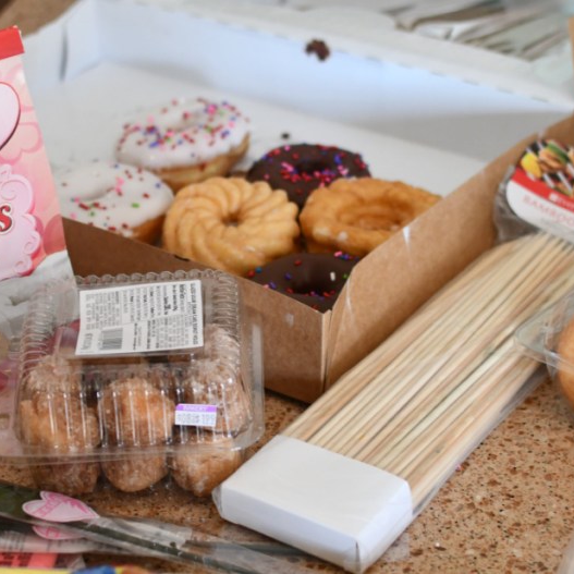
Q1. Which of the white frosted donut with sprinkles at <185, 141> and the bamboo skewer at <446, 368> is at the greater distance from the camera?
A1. white frosted donut with sprinkles

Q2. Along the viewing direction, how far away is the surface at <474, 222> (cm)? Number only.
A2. 112.4

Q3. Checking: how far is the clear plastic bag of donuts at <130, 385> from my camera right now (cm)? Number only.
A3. 91.8

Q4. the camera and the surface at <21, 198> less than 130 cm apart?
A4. Yes

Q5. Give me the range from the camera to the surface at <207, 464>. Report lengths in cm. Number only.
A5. 92.5

